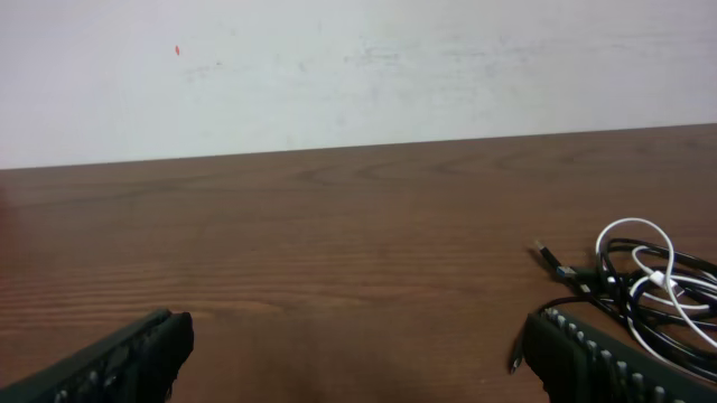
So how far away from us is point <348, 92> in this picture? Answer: Around 22.5 inches.
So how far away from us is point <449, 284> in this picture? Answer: Around 13.3 inches.
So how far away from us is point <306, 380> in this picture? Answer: Around 10.3 inches.
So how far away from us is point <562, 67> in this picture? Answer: Around 22.7 inches.
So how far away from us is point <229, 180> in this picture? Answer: Around 20.9 inches.
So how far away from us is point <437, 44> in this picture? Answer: Around 21.5 inches.
